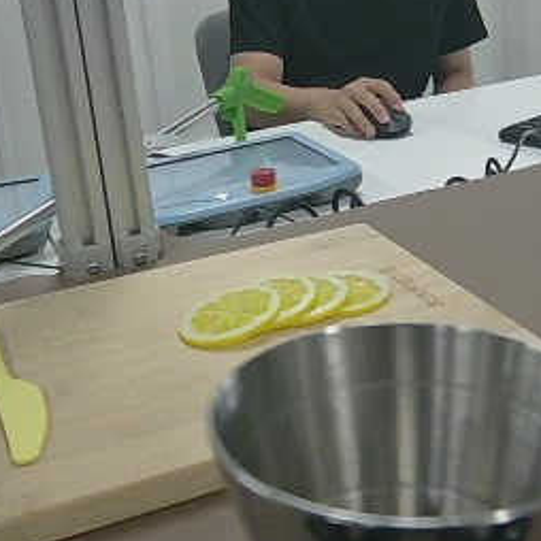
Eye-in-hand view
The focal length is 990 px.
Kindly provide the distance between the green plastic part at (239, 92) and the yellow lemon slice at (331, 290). Around 77.2 cm.
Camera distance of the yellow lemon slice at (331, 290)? Close to 57.0 cm.
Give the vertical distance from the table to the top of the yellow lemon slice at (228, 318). It reaches 2.8 cm.
